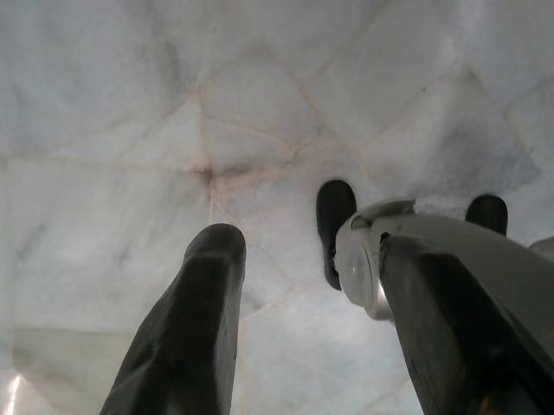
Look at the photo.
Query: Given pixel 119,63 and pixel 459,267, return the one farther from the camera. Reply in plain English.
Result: Measured from the camera, the farther of pixel 119,63 and pixel 459,267 is pixel 119,63.
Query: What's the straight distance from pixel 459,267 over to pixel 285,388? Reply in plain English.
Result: The distance from pixel 459,267 to pixel 285,388 is 692 mm.
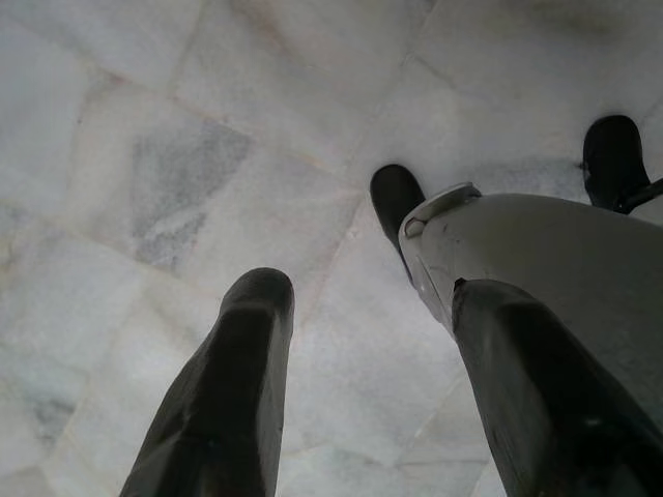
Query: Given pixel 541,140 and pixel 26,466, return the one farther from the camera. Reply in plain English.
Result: Measured from the camera, the farther of pixel 541,140 and pixel 26,466 is pixel 26,466.
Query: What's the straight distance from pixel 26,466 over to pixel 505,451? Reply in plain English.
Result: The distance from pixel 26,466 to pixel 505,451 is 977 mm.
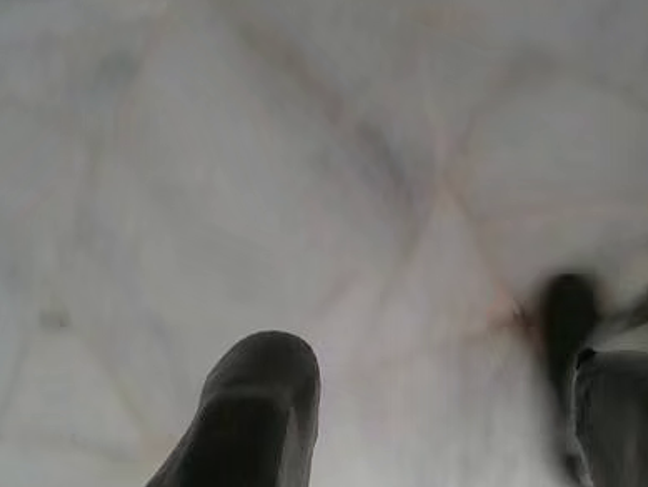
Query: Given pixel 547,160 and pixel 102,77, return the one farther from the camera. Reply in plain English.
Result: Measured from the camera, the farther of pixel 547,160 and pixel 102,77 is pixel 102,77.
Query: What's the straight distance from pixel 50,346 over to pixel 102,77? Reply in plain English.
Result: The distance from pixel 50,346 to pixel 102,77 is 287 mm.
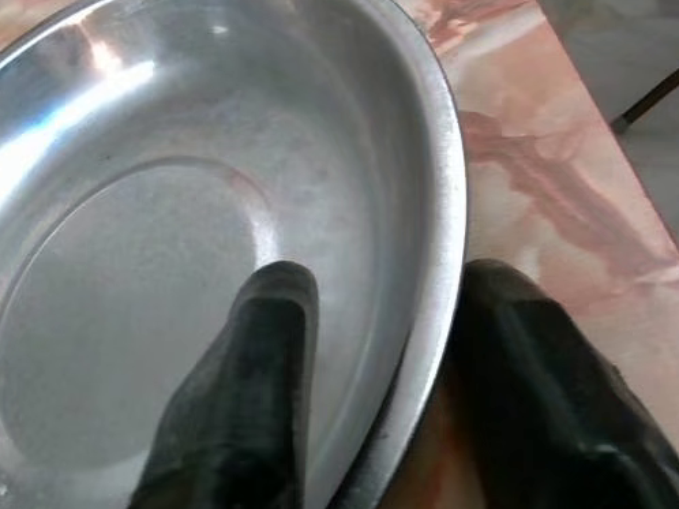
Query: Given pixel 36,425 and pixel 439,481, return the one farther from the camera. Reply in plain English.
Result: Measured from the camera, the farther of pixel 36,425 and pixel 439,481 is pixel 36,425.
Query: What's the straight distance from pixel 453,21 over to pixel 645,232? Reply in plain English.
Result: The distance from pixel 453,21 to pixel 645,232 is 80 mm.
